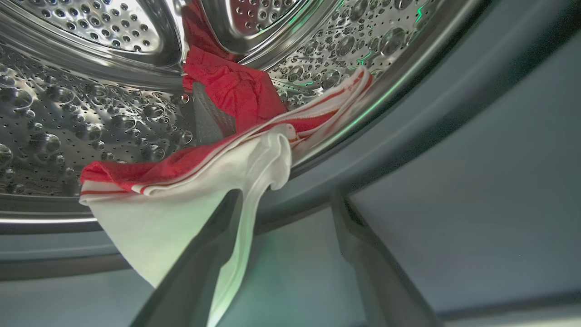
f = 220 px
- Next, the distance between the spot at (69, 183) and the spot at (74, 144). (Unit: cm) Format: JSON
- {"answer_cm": 5.3}
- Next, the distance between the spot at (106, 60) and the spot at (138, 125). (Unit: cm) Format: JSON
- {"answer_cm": 12.1}
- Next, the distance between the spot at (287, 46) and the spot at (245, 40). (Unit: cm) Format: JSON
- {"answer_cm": 6.3}
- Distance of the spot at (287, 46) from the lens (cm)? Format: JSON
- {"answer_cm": 32.8}
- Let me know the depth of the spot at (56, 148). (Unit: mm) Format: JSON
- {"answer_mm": 229}
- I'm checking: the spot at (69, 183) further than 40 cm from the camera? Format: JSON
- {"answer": false}
